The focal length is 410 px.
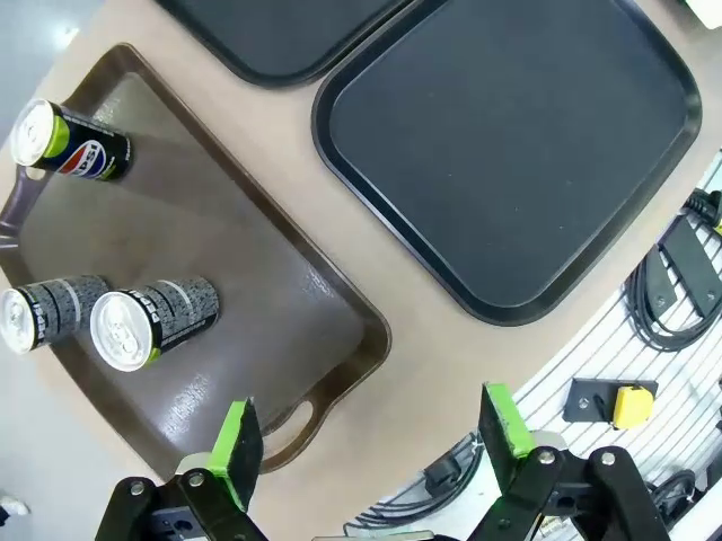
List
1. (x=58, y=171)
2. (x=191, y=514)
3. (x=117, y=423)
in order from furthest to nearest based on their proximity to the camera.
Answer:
1. (x=117, y=423)
2. (x=58, y=171)
3. (x=191, y=514)

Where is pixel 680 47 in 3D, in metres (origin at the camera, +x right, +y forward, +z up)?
(0.332, 0.282, 0.259)

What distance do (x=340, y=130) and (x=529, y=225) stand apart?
17.6 cm

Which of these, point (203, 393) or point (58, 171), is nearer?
point (58, 171)

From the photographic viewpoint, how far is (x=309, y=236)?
32.9cm

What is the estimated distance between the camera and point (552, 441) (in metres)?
0.101

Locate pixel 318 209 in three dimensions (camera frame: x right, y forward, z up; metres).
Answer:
(-0.041, 0.325, 0.067)

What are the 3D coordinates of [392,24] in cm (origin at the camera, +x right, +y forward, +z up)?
(2.0, 29.6, 22.7)

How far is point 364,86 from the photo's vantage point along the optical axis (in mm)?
306

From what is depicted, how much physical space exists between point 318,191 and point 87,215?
0.236 meters

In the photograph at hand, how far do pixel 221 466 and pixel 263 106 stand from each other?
0.987 feet

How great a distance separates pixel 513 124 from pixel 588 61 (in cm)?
10.7

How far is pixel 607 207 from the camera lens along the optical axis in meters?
0.316

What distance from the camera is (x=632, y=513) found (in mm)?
69

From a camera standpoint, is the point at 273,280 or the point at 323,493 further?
the point at 323,493

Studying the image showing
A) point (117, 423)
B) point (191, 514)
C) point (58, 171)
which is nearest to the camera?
point (191, 514)

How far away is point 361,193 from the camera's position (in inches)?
12.42

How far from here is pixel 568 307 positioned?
33.1cm

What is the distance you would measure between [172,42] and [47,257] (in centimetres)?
25.6

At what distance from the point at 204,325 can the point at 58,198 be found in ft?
0.742

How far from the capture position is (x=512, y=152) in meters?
0.312

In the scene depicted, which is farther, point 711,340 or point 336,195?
point 711,340

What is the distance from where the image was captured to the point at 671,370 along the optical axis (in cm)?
49.0
